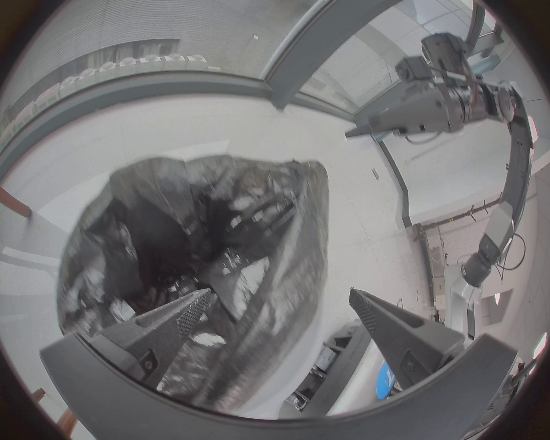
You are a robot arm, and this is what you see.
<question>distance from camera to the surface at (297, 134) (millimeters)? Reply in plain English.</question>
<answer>The surface at (297, 134) lies at roughly 634 millimeters from the camera.</answer>
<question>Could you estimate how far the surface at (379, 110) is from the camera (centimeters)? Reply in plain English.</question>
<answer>The depth of the surface at (379, 110) is 122.9 centimeters.</answer>
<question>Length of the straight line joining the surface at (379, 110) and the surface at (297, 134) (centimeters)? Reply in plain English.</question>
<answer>distance from the surface at (379, 110) to the surface at (297, 134) is roughly 150.4 centimeters</answer>
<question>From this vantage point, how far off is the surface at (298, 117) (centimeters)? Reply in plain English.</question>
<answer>The estimated depth of the surface at (298, 117) from the camera is 70.0 centimeters.</answer>
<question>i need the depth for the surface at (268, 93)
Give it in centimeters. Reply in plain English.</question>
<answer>The range from the camera to the surface at (268, 93) is 57.6 centimeters.</answer>
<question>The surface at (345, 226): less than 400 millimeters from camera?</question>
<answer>no</answer>
